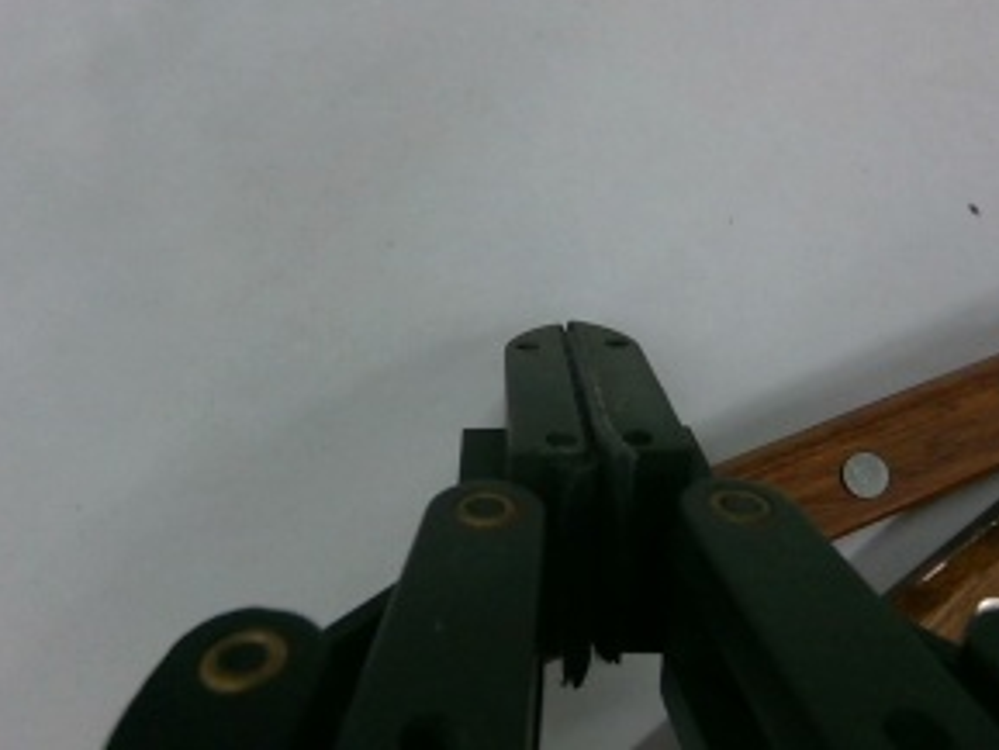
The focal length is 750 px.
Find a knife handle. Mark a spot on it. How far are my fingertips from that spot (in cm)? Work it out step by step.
Where the fingertips would meet: at (568, 385), depth ~ 11.4 cm
Knife handle: at (959, 426), depth ~ 10.4 cm
Forward = object depth - fingertip depth = 10.4 - 11.4 = -1.0 cm
Right of the fingertips ~ 5.4 cm
Down from the fingertips ~ 0.5 cm
Straight-line distance = sqrt(forward**2 + right**2 + down**2) = sqrt((-1.0)**2 + 5.4**2 + 0.5**2) = 5.5 cm
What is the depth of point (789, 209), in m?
0.115
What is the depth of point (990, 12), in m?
0.117
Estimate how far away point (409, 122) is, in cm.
11.6
